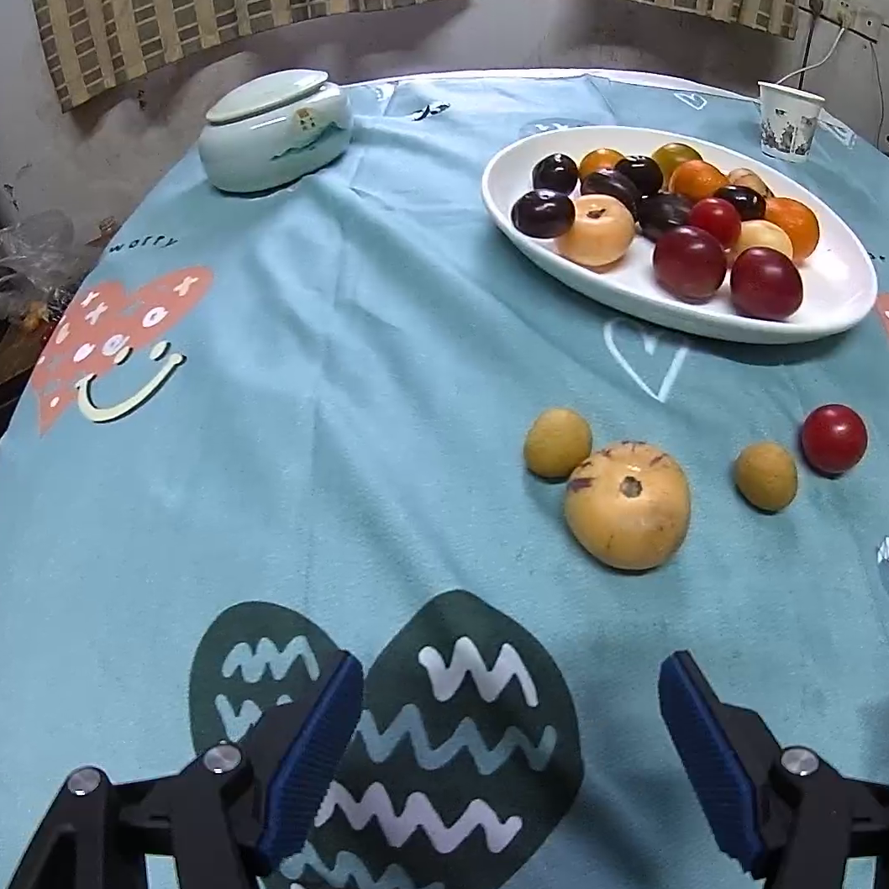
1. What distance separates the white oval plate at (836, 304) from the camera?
Maybe 24.3 cm.
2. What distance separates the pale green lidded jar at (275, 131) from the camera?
Maybe 27.5 cm.
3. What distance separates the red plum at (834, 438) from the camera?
Maybe 19.0 cm.
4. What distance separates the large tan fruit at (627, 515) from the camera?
Maybe 16.5 cm.
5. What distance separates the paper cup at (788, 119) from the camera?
Maybe 33.4 cm.
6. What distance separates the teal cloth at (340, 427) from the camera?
Maybe 20.8 cm.
